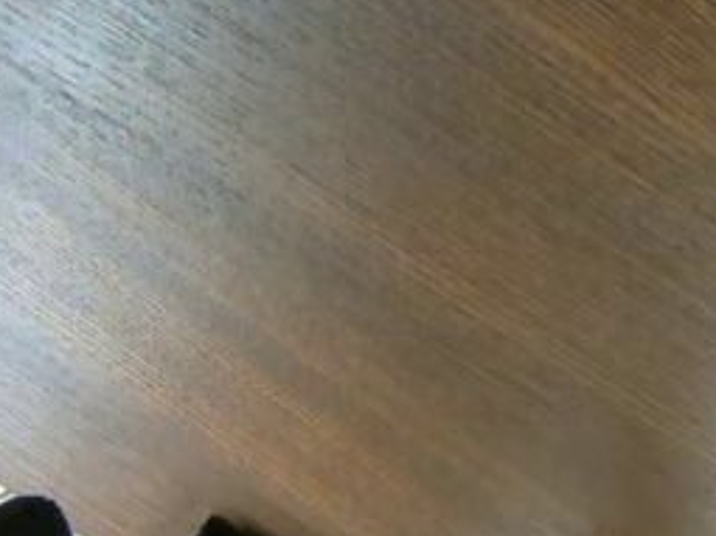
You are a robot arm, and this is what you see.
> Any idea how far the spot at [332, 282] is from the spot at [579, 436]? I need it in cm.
8.0 cm.
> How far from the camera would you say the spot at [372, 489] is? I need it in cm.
29.5 cm.
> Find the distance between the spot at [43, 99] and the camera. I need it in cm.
26.3 cm.
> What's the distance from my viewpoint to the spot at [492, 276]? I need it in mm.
231 mm.
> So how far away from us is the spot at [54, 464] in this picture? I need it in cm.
35.8 cm.
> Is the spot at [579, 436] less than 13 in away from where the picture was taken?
Yes.
